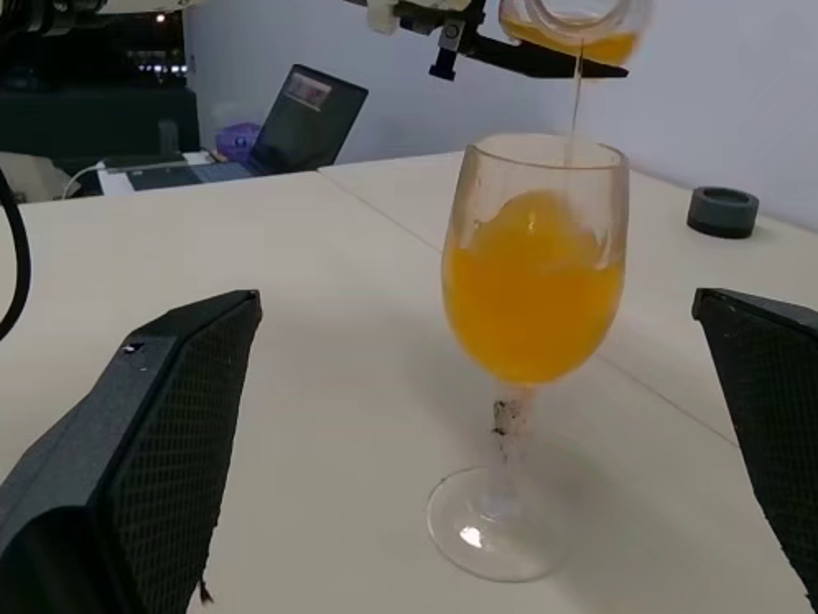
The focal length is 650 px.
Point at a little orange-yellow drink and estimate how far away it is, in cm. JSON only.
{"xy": [532, 297], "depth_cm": 21.9}
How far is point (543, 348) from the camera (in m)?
0.23
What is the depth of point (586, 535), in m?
0.29
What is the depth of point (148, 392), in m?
0.07
